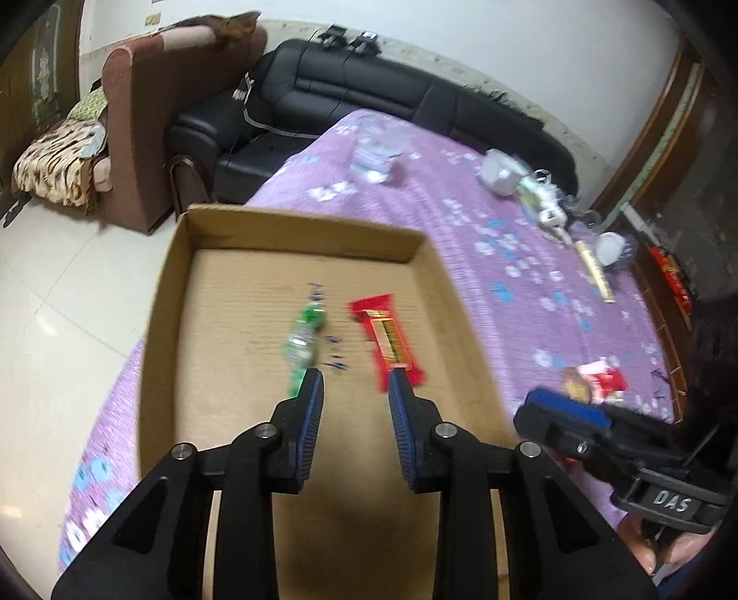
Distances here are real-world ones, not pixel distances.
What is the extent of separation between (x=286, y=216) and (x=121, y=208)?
1310 mm

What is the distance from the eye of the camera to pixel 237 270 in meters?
0.196

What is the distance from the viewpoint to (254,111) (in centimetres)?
102.6

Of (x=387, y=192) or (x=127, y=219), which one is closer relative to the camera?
(x=387, y=192)

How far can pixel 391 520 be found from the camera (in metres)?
0.130

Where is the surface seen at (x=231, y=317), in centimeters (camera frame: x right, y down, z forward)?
(-8.1, 1.0, 17.5)

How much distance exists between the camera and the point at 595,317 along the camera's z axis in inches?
13.23

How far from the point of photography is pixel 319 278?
0.714 ft

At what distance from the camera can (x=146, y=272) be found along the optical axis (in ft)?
3.194

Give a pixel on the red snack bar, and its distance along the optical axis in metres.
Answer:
(388, 339), 0.187 metres

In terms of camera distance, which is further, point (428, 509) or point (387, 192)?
point (387, 192)

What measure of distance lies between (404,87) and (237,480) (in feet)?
4.899

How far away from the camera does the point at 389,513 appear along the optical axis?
0.133m

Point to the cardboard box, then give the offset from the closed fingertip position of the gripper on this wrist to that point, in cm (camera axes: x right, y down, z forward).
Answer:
(258, 221), offset (-7.0, -9.4, 6.5)

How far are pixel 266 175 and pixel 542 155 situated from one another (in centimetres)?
141.2

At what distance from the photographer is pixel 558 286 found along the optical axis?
33.6 centimetres

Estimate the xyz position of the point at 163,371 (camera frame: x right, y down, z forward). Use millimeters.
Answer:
(-104, 38, 126)

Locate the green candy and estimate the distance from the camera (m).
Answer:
(302, 341), 0.160 m

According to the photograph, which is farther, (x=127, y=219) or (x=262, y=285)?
(x=127, y=219)

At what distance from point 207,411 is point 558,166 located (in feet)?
5.935
